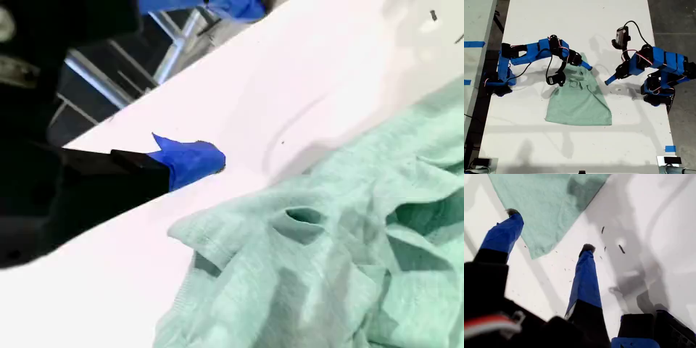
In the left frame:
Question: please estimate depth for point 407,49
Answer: 6.4 in.

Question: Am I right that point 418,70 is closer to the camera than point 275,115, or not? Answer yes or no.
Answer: Yes.

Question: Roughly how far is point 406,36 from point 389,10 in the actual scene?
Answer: 1.1 in.

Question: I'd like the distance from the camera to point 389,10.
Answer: 7.3 in.

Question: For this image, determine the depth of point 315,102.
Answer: 7.5 in.

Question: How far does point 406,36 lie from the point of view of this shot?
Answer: 6.6 in.

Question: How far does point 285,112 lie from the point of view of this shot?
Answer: 8.0 in.

